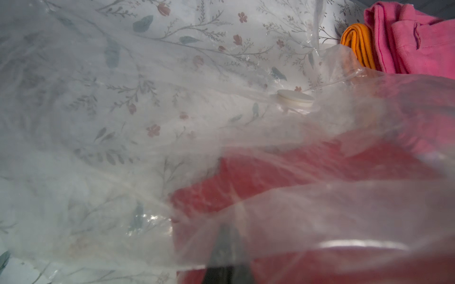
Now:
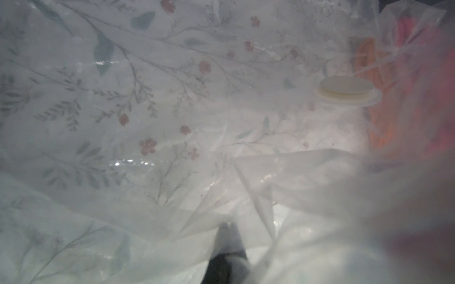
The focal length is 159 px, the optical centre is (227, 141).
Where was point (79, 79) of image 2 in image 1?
[94, 77]
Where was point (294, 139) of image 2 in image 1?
[282, 122]
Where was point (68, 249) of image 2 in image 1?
[95, 212]
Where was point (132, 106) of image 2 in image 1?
[138, 97]
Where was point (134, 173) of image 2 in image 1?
[143, 152]
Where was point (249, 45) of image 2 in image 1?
[238, 39]
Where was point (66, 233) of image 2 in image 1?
[93, 200]
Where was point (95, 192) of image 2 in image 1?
[113, 168]
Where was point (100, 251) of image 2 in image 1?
[120, 214]
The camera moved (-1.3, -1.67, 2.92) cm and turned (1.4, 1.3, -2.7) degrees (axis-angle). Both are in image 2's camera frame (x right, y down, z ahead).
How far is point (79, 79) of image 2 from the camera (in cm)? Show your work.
Match in image 1: (94, 77)
Lens distortion: small
Corrected for the turn = (94, 77) rotated by (-1.4, -1.3, 2.7) degrees = (92, 74)
Shift in x = 92 - 79 = 13 px
Pixels from centre = 92 - 227 = -135 px
Depth = (focal length * move right - pixels from centre * move ahead) / shift = (159 * (-1.3) - (-135) * 2.92) / 13 = (-206.7 - (-394.2)) / 13 = 187.5 / 13 = 14.4 cm
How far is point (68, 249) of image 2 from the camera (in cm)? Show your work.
Match in image 1: (95, 212)
Lens distortion: small, but non-square pixels can throw off triangulation
Depth by eye: about 12.7 cm
